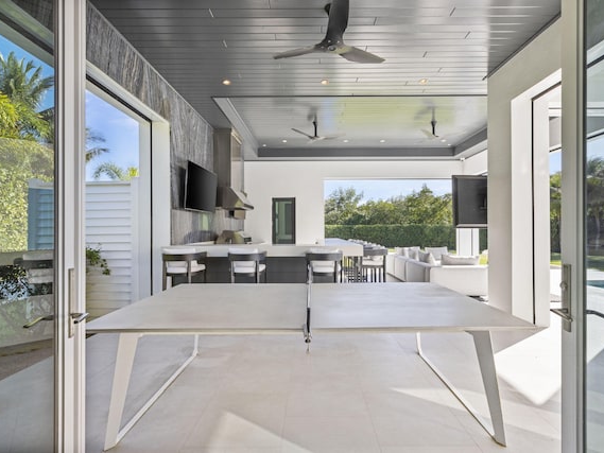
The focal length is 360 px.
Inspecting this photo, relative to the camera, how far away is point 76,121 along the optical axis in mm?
1425

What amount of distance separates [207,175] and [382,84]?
3.12 m

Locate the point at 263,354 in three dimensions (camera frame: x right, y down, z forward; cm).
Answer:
(-35, 118, 334)

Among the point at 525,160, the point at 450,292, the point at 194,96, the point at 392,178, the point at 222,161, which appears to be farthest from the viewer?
the point at 392,178

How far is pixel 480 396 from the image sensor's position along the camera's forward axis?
2.44m

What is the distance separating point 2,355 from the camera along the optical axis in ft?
4.01

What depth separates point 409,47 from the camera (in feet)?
13.1

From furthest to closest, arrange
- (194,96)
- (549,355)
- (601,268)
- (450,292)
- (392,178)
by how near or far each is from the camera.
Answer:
1. (392,178)
2. (194,96)
3. (549,355)
4. (450,292)
5. (601,268)

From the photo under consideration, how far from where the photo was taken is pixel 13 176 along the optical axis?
125 centimetres

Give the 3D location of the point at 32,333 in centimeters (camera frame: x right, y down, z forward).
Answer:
(-94, 37, 129)

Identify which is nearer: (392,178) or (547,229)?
(547,229)

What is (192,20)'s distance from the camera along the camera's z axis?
3.46 meters

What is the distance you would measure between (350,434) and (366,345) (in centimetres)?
163

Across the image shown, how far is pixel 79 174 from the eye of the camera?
1.42 m

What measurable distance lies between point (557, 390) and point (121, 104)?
4920 mm

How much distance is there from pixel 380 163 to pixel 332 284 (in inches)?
311

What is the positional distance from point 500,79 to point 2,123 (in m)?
4.96

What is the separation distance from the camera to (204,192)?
6072mm

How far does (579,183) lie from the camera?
1225 millimetres

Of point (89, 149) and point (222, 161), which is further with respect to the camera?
point (222, 161)

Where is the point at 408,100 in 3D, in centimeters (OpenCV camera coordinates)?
(178, -211, 603)

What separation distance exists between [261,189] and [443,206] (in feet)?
23.7

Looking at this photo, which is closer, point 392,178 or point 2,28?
point 2,28
